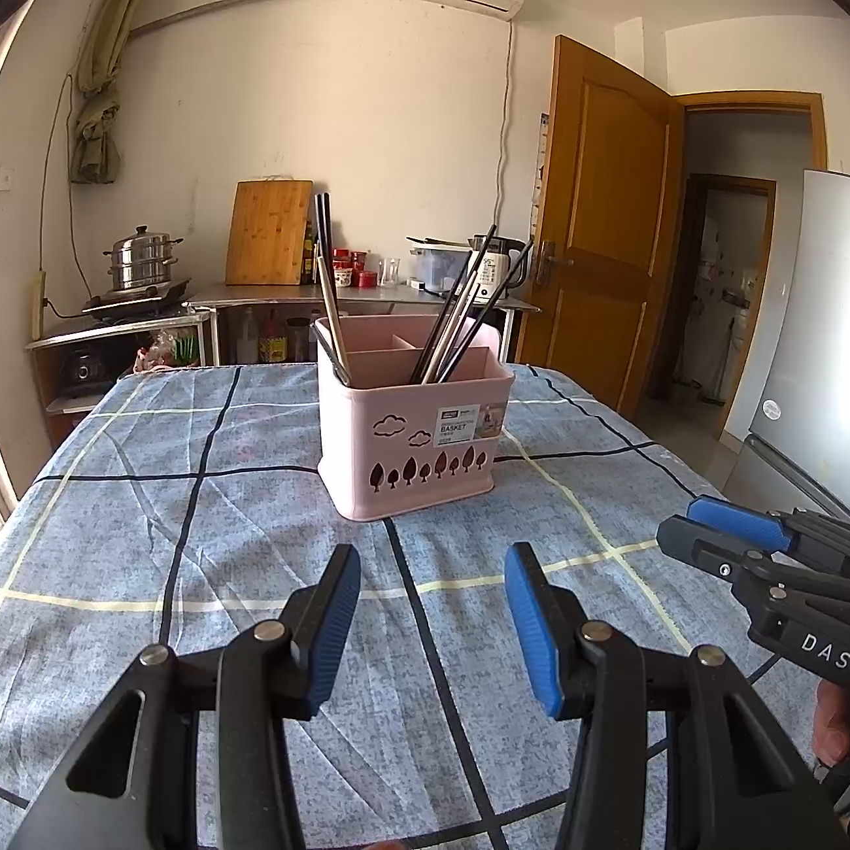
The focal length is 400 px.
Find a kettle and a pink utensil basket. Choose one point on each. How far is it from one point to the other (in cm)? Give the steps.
Kettle: at (495, 263), depth ≈ 123.9 cm
Pink utensil basket: at (405, 446), depth ≈ 30.2 cm
Offset across the image ≈ 66.7 cm
Depth offset = 123.9 - 30.2 = 93.7 cm
Distance = sqrt(offset across the image^2 + depth offset^2) = sqrt(66.7^2 + 93.7^2) = 115.0 cm
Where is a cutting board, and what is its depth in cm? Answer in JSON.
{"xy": [271, 210], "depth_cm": 126.5}
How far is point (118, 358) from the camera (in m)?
1.06
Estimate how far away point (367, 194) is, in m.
1.38
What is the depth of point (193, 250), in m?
1.27
